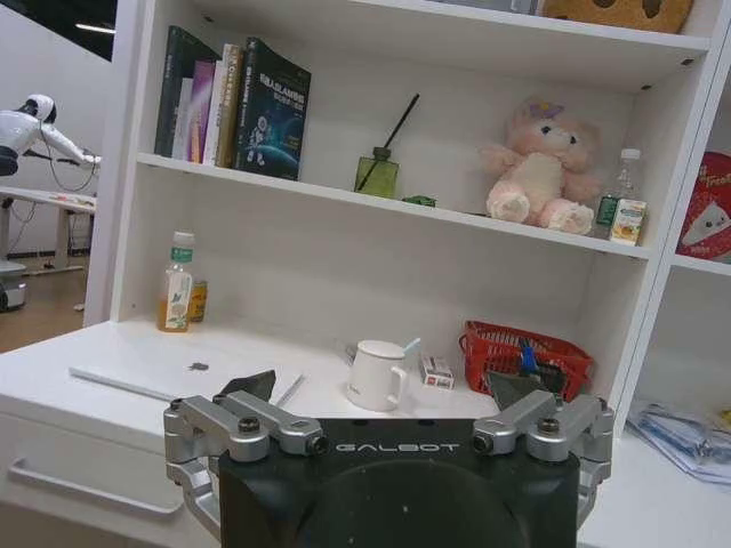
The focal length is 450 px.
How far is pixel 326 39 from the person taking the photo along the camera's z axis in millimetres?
960

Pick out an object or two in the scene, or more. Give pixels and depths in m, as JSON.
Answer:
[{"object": "white mug", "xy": [377, 372], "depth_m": 0.715}, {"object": "laptop", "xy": [138, 383], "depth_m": 0.642}, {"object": "pen", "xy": [288, 392], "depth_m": 0.716}]

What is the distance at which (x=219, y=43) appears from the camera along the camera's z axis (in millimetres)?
1020

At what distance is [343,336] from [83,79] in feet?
16.97

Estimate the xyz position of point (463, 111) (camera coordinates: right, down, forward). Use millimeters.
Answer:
(227, -369, 991)

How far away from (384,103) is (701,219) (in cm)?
70.0

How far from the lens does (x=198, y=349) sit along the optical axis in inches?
31.64

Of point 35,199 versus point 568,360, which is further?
point 35,199

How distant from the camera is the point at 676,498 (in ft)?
2.07

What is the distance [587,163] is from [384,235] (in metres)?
0.45

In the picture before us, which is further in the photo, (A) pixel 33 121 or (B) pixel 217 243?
(A) pixel 33 121

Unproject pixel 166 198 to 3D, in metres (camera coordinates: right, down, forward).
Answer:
(-0.428, -0.174, 0.979)

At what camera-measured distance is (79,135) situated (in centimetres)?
439.9

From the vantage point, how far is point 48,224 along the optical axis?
456.5cm

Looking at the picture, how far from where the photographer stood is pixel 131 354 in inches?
28.95

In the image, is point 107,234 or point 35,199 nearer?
point 107,234

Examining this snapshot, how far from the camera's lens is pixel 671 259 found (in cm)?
74.1

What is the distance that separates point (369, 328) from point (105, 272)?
69.6 centimetres
